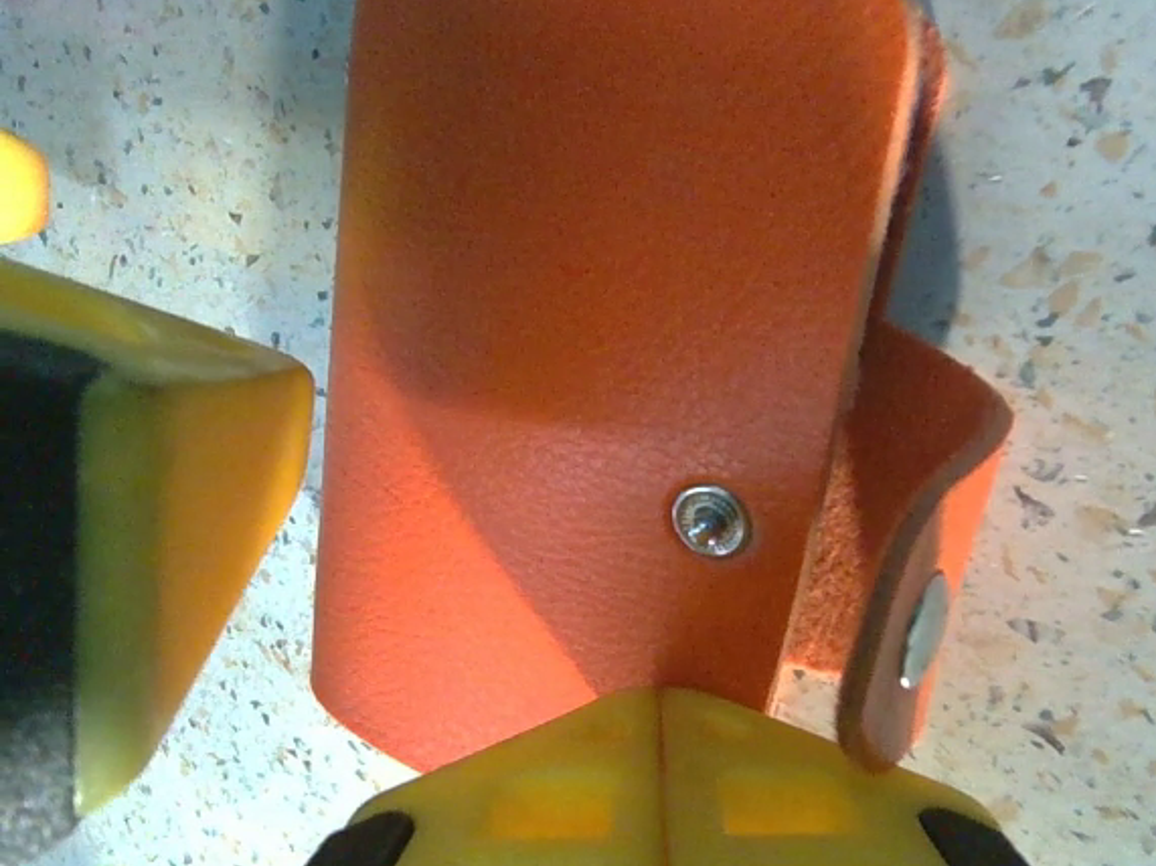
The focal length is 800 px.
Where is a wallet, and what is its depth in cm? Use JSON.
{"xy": [640, 446], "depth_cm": 8.2}
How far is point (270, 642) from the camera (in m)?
0.150
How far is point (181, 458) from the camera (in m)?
0.053
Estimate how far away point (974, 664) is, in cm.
8.6
